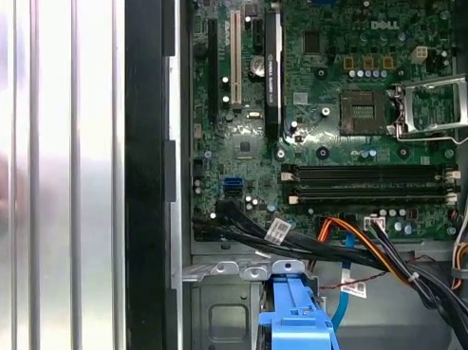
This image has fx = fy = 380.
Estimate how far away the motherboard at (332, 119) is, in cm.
33.9
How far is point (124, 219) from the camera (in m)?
0.187
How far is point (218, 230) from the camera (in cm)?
30.6
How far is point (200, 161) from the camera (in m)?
0.337
